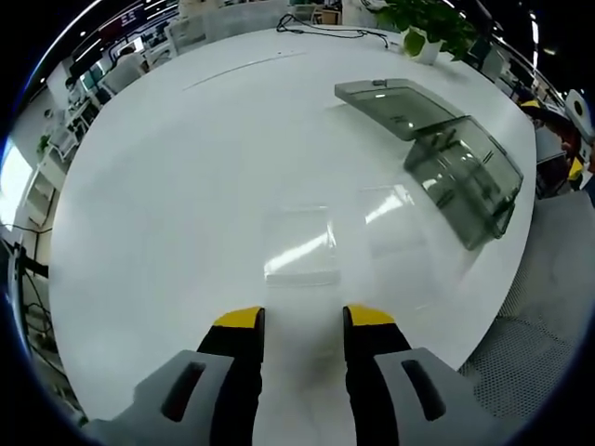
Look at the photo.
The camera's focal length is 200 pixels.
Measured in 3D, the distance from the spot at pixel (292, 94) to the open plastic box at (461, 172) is 25 cm.
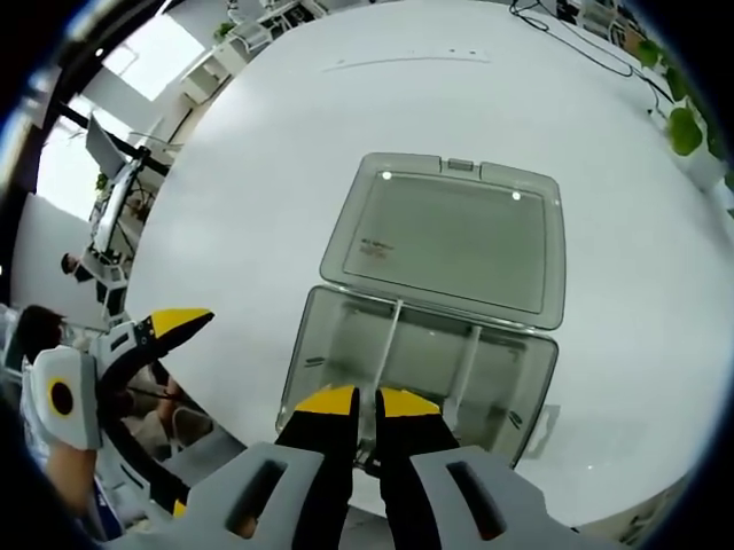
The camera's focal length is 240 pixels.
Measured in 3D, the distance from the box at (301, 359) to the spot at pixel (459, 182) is 17 cm.
